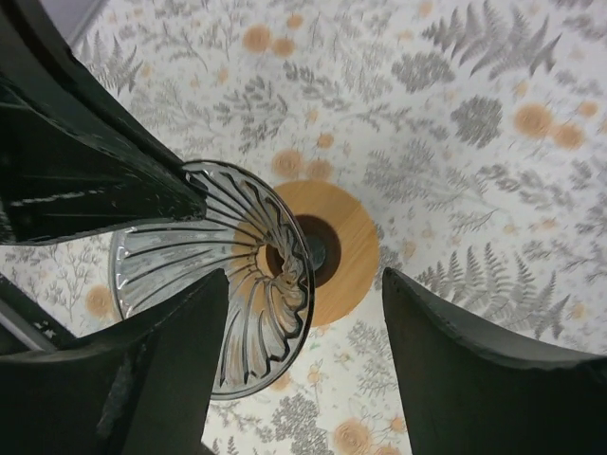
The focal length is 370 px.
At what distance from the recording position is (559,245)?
0.40 m

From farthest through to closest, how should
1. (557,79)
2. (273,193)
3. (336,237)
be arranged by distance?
1. (557,79)
2. (336,237)
3. (273,193)

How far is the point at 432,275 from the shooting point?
41.6 centimetres

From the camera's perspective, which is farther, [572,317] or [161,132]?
[161,132]

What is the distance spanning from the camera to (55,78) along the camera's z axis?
0.432ft

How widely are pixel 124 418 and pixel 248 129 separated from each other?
0.45 meters

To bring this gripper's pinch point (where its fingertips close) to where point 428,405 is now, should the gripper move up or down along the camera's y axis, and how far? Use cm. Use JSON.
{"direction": "down", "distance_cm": 2.5}

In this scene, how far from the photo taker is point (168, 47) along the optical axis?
51.8cm

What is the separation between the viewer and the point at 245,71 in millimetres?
492

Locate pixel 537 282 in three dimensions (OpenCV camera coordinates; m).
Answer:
(0.248, 0.056, 0.397)

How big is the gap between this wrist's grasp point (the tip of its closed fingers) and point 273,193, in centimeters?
4.1

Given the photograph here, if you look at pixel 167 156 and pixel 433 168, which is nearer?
pixel 167 156

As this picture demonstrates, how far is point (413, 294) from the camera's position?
0.11 meters

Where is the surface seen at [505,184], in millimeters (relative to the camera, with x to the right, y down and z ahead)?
(224, -53, 416)

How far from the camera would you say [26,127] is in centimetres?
13.0

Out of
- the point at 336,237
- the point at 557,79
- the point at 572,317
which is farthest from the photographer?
the point at 557,79

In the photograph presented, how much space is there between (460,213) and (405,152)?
96 mm

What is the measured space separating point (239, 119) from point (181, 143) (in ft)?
0.28

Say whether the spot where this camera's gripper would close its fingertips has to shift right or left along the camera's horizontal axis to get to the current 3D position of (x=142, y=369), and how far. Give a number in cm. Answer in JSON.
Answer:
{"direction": "left", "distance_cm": 3.1}

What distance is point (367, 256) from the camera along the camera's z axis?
29.0 cm

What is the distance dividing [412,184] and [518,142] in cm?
12.8

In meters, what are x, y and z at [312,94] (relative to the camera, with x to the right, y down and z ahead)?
(0.007, -0.174, 0.471)

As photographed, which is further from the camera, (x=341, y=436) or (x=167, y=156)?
(x=341, y=436)

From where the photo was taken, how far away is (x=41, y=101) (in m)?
0.12

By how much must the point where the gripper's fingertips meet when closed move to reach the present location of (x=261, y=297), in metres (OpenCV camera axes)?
(-0.022, 0.015, 0.047)

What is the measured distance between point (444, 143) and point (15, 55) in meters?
0.41

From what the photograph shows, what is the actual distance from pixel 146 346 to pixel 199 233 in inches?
5.04
